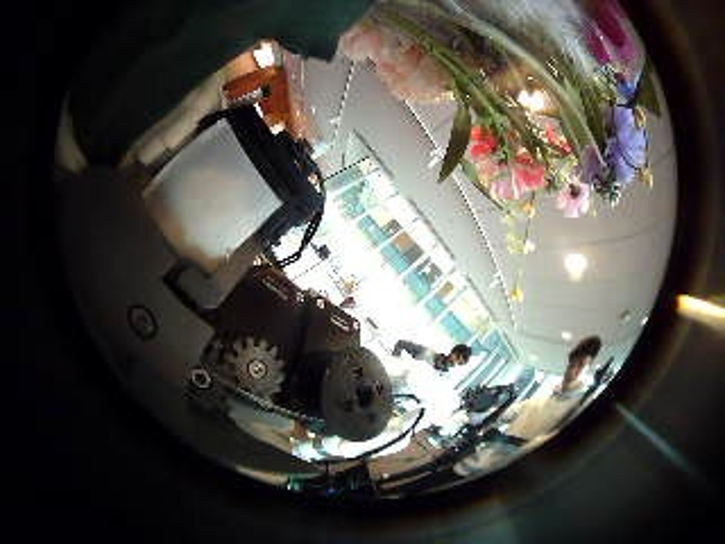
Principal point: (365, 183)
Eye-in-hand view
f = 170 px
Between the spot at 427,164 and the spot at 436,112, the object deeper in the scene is the spot at 427,164.
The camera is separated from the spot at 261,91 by 5.0 metres.
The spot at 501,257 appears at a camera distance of 1.7 metres.
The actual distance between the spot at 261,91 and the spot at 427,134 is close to 6.0 metres.
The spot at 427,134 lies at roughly 2.1 metres from the camera.
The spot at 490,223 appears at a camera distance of 1.7 metres.
